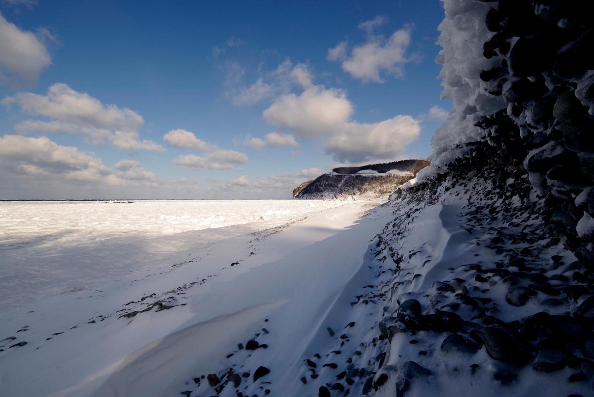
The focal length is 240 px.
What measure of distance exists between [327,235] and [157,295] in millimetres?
4898

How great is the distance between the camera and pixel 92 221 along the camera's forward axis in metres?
15.7

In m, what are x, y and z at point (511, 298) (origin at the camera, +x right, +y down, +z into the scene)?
(1.44, 0.67, 1.59)

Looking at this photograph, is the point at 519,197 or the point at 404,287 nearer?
the point at 404,287

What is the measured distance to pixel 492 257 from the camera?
2262mm

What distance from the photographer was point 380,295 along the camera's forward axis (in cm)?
280

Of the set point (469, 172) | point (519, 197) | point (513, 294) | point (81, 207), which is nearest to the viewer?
point (513, 294)

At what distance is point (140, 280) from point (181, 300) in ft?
9.64

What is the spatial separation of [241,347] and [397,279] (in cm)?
191

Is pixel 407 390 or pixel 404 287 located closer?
pixel 407 390

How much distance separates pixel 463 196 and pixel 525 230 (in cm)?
207

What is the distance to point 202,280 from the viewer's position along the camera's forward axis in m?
4.81

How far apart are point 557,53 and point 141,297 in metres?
6.18

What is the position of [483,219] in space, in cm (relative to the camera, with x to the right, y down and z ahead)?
(257, 29, 326)

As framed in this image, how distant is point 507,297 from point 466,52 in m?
2.49

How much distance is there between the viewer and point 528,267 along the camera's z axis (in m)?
1.89

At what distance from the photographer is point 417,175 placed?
9297 millimetres

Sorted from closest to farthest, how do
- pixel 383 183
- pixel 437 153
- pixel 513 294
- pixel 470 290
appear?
pixel 513 294, pixel 470 290, pixel 437 153, pixel 383 183

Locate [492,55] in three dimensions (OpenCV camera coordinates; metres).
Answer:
(1.78, -1.30, 2.16)

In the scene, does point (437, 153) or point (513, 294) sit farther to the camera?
point (437, 153)

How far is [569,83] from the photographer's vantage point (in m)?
1.46

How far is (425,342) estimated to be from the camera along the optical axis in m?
1.51

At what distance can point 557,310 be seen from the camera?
1374 millimetres
